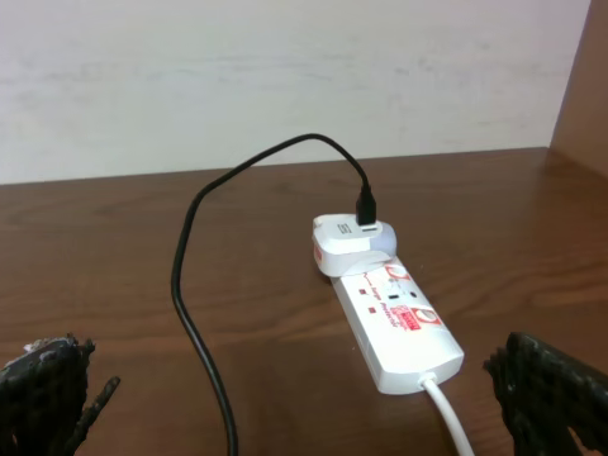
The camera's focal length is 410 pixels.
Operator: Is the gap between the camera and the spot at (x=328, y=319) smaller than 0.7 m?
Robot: Yes.
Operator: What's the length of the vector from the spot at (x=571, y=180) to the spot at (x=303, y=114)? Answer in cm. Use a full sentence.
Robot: Between the spot at (x=571, y=180) and the spot at (x=303, y=114), the distance is 39.3 cm.
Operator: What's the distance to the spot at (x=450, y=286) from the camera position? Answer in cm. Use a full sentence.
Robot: The camera sees the spot at (x=450, y=286) at a depth of 39.1 cm.
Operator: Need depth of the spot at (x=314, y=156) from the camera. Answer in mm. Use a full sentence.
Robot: Along the camera's viewing axis, the spot at (x=314, y=156) is 635 mm out.
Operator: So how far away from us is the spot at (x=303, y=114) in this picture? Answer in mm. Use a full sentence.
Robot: The spot at (x=303, y=114) sits 599 mm from the camera.
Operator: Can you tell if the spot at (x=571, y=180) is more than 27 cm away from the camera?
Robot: Yes.
